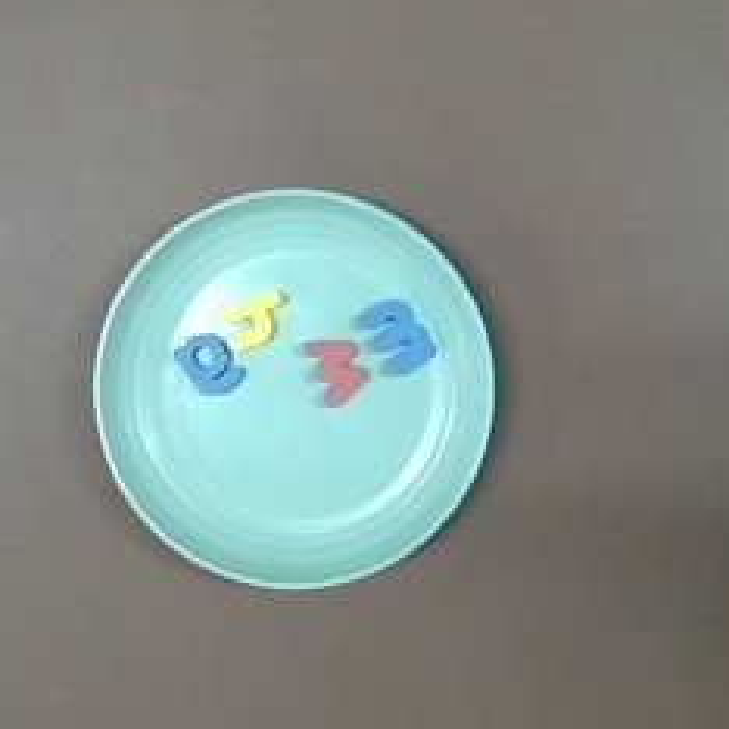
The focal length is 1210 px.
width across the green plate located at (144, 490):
0.202 metres
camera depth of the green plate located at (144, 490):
0.608 metres
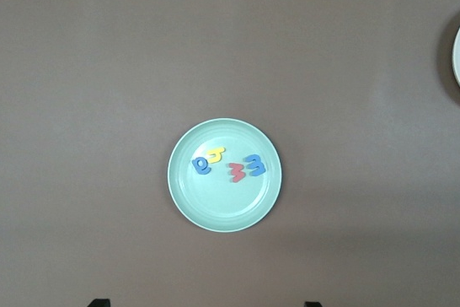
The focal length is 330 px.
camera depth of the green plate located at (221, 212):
0.594 metres
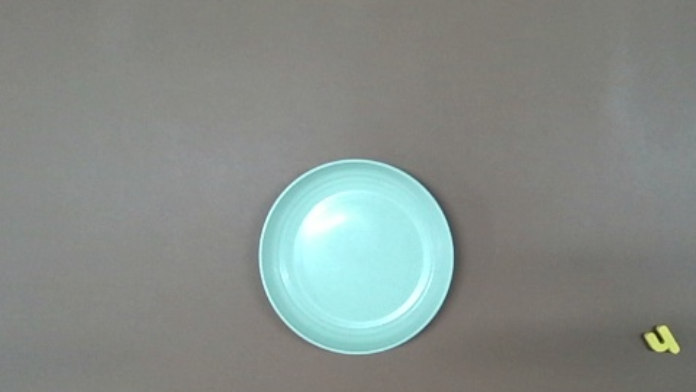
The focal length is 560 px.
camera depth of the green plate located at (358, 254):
0.591 metres
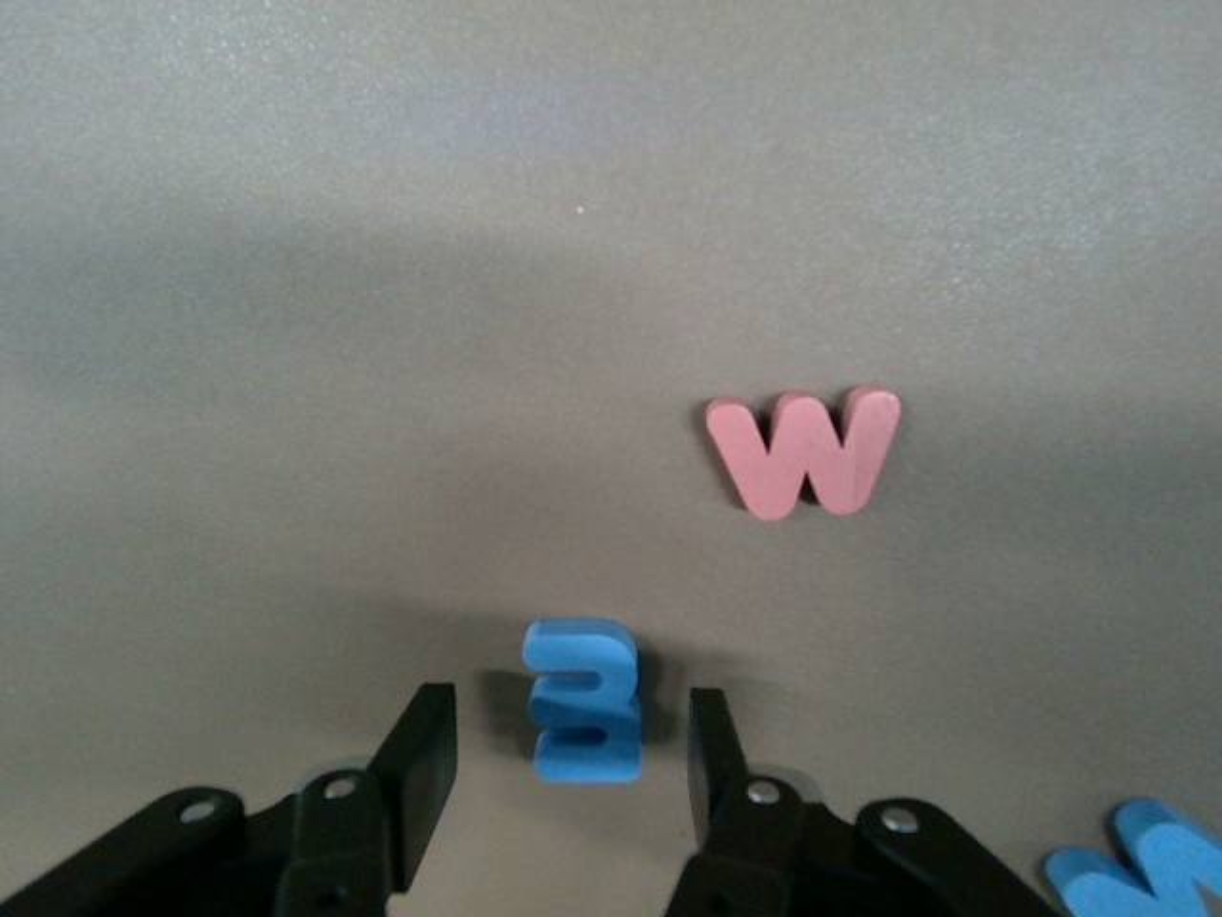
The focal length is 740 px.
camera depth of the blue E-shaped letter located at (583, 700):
0.154 metres
